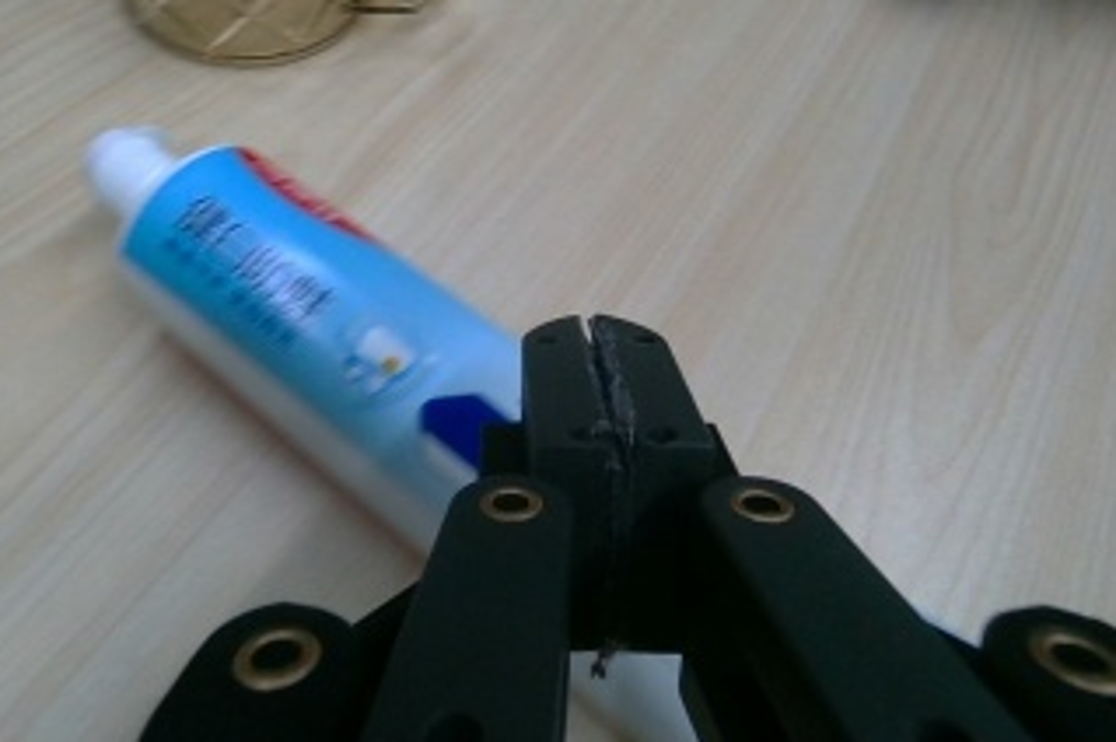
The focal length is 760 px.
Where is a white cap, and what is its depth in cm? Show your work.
Position in the image: (127, 159)
Edges: (98, 197), (154, 130)
Apparent size = sqrt((154 - 98)^2 + (197 - 130)^2) = 87 px
Physical size: about 1.8 cm
Depth = focal length * physical size / apparent size = 760 * 1.8 / 87 = 15.7 cm
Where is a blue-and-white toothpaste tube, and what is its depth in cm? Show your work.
Position in the image: (355, 351)
Edges: (228, 383), (359, 228)
Apparent size = sqrt((359 - 228)^2 + (383 - 228)^2) = 203 px
Physical size: about 3.8 cm
Depth = focal length * physical size / apparent size = 760 * 3.8 / 203 = 14.2 cm
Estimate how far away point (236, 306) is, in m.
0.134
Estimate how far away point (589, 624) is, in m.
0.080
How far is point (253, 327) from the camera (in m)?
0.133
